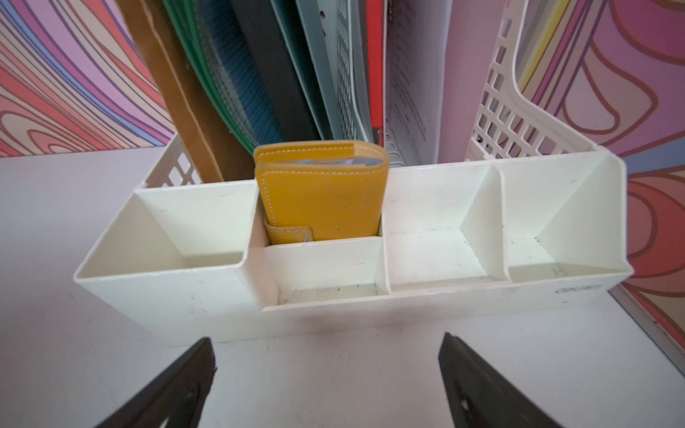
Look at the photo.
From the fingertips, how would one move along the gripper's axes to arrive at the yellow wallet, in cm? Left 0.6 centimetres, up 4.4 centimetres, forward 6.2 centimetres
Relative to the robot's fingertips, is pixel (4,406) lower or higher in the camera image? Lower
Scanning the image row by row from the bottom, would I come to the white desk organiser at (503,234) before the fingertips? No
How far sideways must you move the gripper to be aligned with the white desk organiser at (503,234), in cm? Right 12.3 centimetres
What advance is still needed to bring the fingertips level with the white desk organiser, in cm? Roughly 8.7 centimetres
